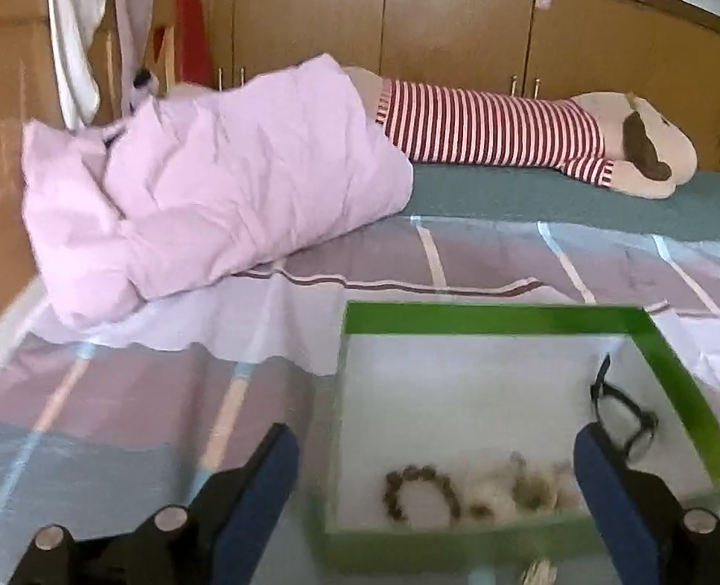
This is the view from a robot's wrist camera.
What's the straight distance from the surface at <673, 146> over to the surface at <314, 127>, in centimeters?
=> It comes to 83.1 centimeters.
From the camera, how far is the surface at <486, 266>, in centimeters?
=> It's 57.6 centimeters away.
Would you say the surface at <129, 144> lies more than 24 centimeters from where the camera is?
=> Yes
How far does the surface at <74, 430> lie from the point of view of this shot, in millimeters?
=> The surface at <74, 430> sits about 339 millimeters away.
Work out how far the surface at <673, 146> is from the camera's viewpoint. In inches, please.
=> Its depth is about 33.5 inches.
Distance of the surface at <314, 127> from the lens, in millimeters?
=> I'd estimate 616 millimeters.
